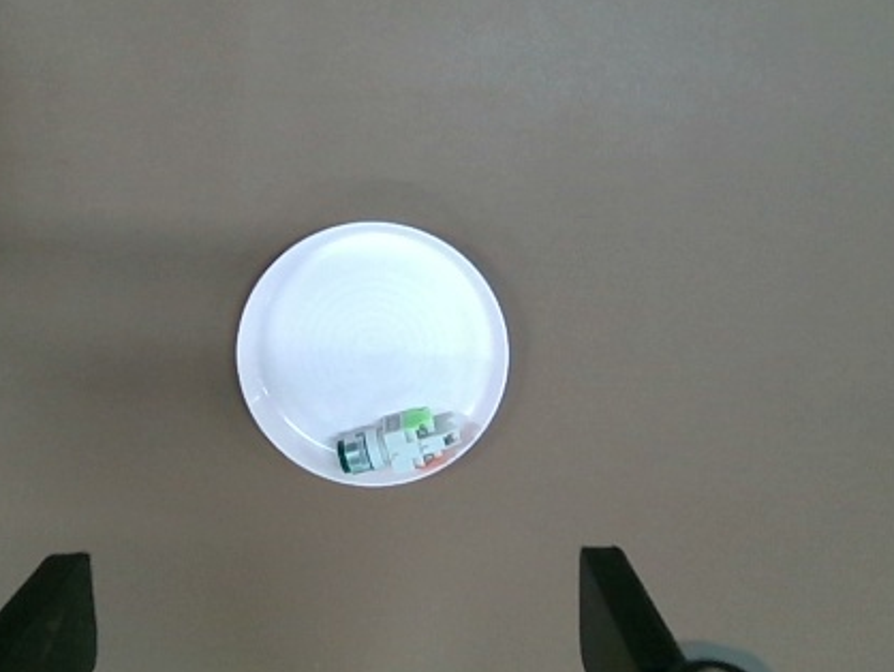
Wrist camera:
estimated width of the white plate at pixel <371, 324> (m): 0.184
